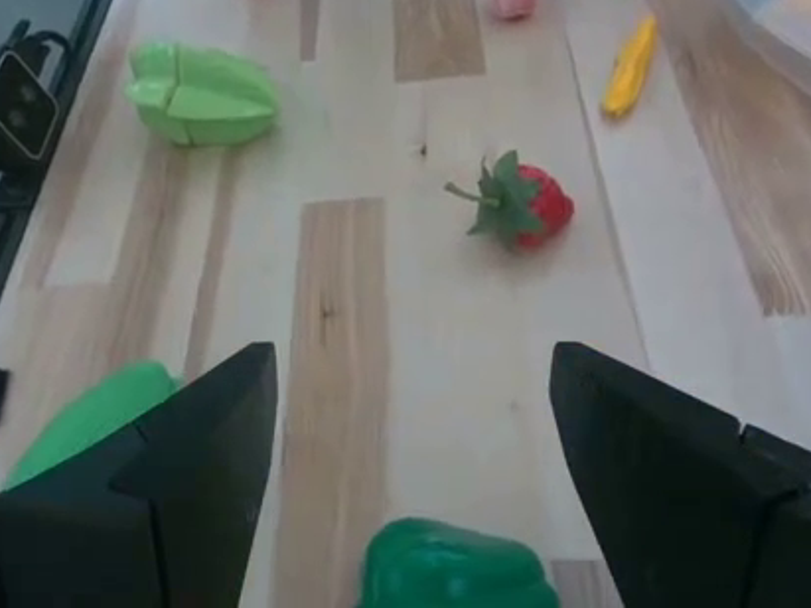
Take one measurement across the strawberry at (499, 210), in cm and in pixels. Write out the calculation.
Real size ≈ 3.9 cm
Edges: (470, 229), (552, 178)
Size in pixels = √((552 - 470)² + (229 - 178)²) = 97 px
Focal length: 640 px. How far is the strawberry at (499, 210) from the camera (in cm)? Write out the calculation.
Depth = focal length × real size / size in pixels = 640 × 3.9 / 97 = 25.7 cm
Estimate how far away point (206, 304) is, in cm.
27.3
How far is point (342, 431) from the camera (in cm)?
23.4
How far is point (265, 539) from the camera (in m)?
0.217
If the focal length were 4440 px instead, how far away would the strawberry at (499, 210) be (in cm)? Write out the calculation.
Depth = focal length × real size / size in pixels = 4440 × 3.9 / 97 = 178.5 cm
